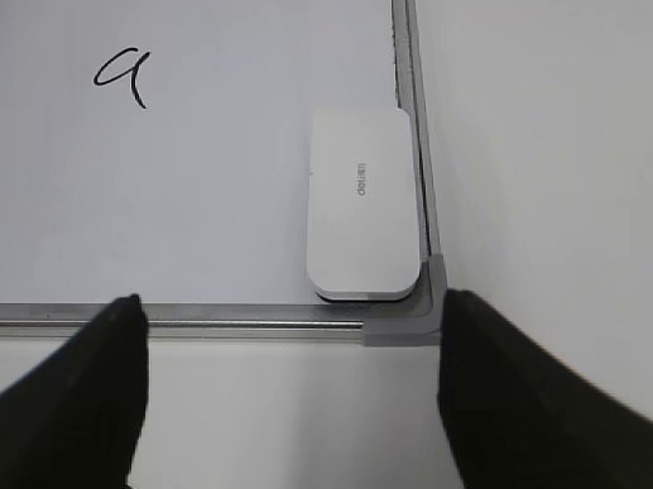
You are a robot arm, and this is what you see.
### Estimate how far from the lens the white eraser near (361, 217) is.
It's 341 mm away.

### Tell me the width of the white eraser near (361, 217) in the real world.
60 mm or so.

